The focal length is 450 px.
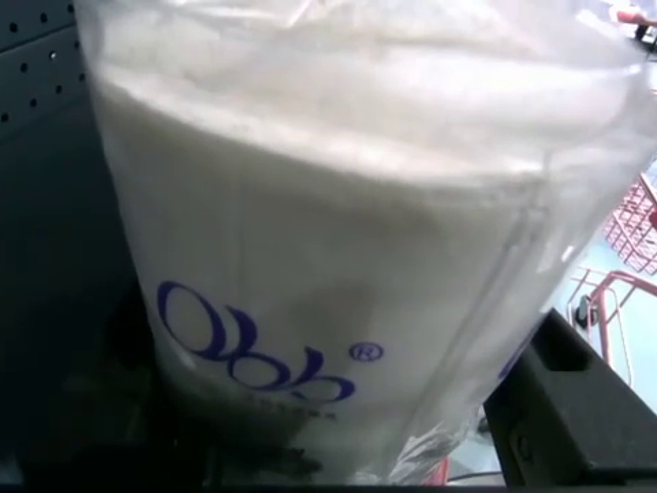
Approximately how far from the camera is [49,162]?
0.27m

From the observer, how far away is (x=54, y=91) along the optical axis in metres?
0.30

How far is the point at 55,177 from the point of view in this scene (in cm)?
26.5

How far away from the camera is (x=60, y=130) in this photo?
0.29 meters

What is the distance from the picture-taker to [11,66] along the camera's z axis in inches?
10.56

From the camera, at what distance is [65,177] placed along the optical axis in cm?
26.7

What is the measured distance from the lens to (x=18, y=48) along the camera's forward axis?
0.27 m

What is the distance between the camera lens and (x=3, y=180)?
251 millimetres
